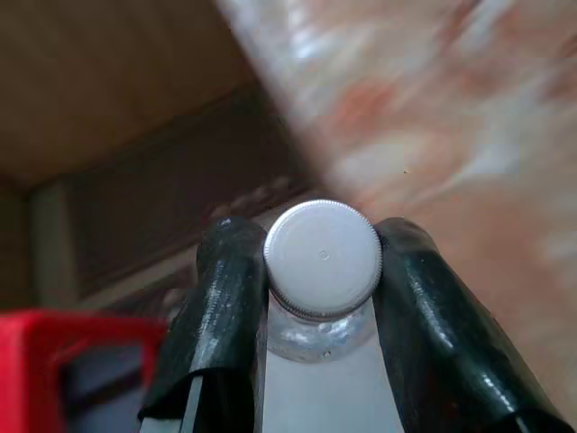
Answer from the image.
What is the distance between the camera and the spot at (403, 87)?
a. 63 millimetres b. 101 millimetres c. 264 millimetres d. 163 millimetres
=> c.
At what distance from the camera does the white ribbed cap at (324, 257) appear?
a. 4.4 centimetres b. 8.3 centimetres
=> b.
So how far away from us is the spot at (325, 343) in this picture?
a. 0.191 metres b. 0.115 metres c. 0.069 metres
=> b.
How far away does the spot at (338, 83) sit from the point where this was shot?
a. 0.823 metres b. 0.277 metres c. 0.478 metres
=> b.
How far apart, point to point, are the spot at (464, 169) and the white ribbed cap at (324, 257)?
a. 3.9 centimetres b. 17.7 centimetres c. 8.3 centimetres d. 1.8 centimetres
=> b.
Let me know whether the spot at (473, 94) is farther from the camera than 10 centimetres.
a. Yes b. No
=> a.
